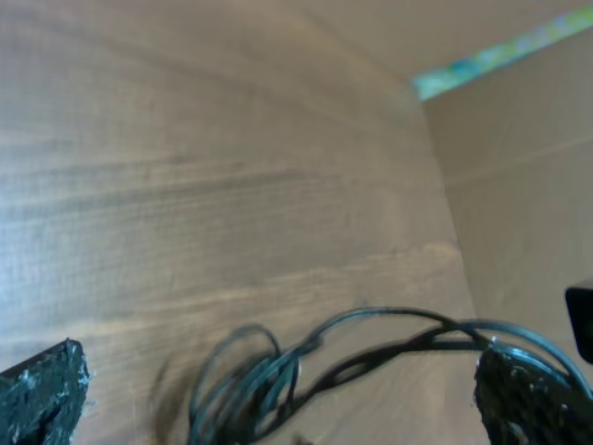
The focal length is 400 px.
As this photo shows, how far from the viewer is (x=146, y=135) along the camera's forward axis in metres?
0.322

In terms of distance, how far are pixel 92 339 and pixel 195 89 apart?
24.0cm

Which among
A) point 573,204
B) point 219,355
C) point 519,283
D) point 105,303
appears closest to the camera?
point 105,303

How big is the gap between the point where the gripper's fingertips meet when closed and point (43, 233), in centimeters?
21.5

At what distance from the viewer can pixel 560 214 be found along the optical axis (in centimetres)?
83.5

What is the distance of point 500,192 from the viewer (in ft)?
2.945

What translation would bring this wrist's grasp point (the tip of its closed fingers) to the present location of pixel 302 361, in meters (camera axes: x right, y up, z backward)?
(0.008, -0.107, -0.313)

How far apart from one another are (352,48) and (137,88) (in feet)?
1.623

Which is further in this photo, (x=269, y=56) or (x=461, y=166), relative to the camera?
(x=461, y=166)

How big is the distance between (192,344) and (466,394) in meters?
0.644

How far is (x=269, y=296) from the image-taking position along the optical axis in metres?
0.394

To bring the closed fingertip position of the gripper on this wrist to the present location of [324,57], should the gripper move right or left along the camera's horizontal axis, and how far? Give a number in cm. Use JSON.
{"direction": "right", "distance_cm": 4.5}

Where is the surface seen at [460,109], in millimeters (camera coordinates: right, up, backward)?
(384, 266, -949)

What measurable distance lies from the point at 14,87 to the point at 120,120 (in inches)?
2.81

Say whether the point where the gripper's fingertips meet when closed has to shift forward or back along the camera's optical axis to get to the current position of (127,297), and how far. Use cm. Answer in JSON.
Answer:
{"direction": "forward", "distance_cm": 18.2}

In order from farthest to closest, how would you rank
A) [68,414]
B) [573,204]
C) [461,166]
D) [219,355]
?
[461,166]
[573,204]
[219,355]
[68,414]

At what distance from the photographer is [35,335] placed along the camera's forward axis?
22.7cm

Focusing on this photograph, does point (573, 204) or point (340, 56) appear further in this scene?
point (573, 204)

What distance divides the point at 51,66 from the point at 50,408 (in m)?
0.269

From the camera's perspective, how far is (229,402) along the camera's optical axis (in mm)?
324

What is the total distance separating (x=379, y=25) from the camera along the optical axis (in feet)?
2.265

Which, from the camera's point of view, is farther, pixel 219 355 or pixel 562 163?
pixel 562 163

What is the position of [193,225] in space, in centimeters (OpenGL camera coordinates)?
(-8.8, -0.3, -33.9)

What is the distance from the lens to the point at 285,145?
477mm

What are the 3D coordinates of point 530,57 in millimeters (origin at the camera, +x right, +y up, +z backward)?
(501, 353, -864)

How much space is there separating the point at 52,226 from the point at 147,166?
89 mm

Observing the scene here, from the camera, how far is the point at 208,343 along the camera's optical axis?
32.2 cm
